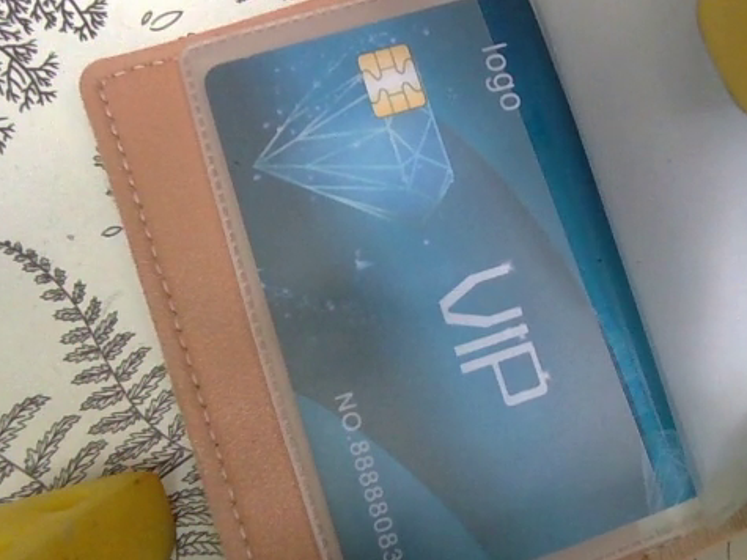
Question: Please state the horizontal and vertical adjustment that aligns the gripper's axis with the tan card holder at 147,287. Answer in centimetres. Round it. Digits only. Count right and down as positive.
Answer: [-5, -3]

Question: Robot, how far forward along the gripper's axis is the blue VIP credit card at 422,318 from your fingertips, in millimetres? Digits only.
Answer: 11

